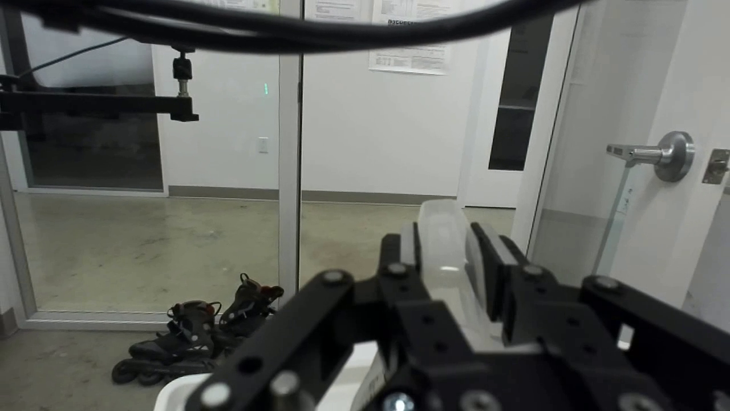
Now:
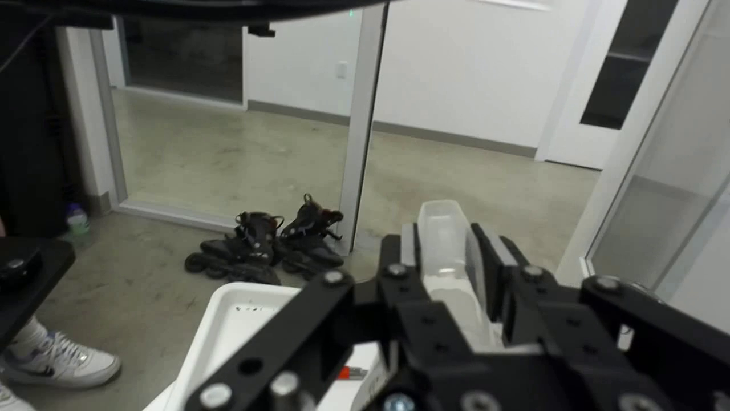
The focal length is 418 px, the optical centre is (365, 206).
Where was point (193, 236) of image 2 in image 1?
[119, 341]
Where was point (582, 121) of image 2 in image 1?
[489, 167]
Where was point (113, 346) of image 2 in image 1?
out of view
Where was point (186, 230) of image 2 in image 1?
[110, 336]
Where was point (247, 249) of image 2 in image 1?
[183, 344]
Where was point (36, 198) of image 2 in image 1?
out of view
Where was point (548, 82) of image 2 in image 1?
[455, 136]
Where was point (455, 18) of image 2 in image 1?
[363, 89]
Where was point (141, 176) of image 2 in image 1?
[52, 284]
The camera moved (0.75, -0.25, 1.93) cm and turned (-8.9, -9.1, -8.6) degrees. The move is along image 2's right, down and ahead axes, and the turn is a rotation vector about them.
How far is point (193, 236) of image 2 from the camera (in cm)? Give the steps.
Match in image 1: (119, 341)
Lens distortion: small
With the camera's turn undone = (119, 341) rotated by (8.9, 9.1, 8.6) degrees = (196, 236)
Disparity in x = 196 - 193 = 3 px, too small to triangulate
Depth ≈ 184.6 cm
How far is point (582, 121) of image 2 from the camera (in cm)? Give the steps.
Match in image 1: (489, 167)
Lens distortion: small
With the camera's turn undone = (489, 167) rotated by (8.9, 9.1, 8.6) degrees = (580, 122)
Disparity in x = 580 - 582 = -2 px, too small to triangulate
Depth ≈ 313.9 cm
